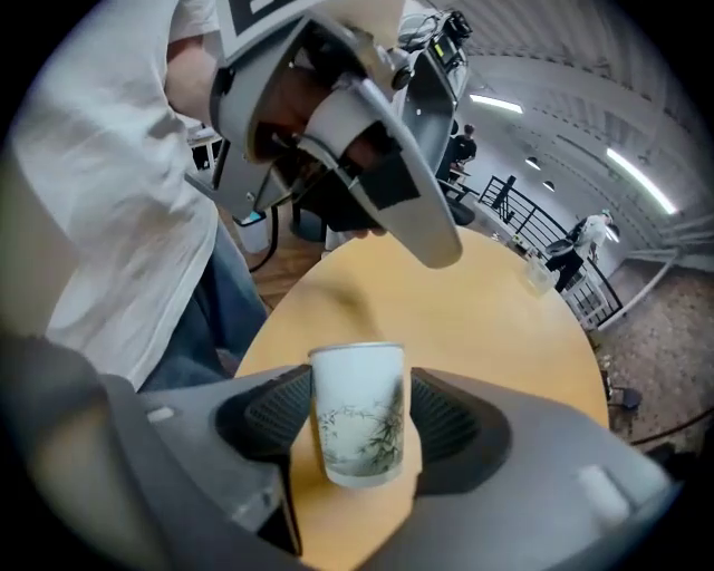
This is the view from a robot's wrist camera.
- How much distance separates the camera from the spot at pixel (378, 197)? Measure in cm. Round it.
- That's 8 centimetres.
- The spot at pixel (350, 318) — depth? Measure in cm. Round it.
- Close to 18 centimetres.
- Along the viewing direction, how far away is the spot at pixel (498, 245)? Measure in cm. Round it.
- 45 centimetres, roughly.
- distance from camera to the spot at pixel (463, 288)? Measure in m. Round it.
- Somewhere near 0.27 metres.
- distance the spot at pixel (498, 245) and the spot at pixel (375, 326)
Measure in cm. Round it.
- It's about 55 centimetres.
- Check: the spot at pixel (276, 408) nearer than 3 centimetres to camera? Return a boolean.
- false
